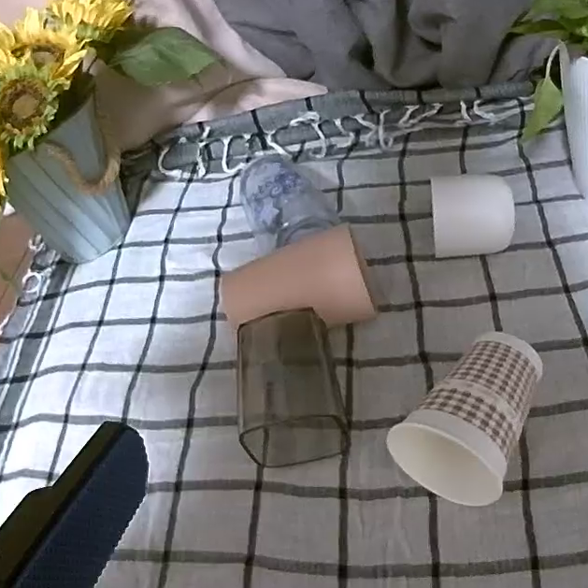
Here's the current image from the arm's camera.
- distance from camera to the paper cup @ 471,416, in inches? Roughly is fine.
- Roughly 12 in.
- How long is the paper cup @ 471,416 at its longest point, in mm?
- I'd guess 105 mm.
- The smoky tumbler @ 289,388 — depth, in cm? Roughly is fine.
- It's roughly 35 cm from the lens.
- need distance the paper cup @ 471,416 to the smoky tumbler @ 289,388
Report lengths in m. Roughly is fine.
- roughly 0.12 m
